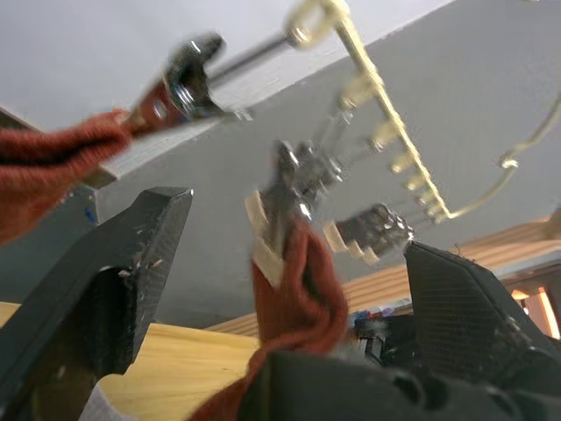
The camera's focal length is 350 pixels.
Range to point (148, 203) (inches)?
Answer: Depth: 3.1 in.
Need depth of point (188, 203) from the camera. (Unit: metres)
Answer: 0.095 m.
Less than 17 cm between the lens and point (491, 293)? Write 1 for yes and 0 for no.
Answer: 1
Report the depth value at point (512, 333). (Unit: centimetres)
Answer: About 6.4 cm.
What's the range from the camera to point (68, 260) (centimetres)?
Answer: The depth is 6.1 cm.
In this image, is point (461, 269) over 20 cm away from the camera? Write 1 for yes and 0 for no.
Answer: 0
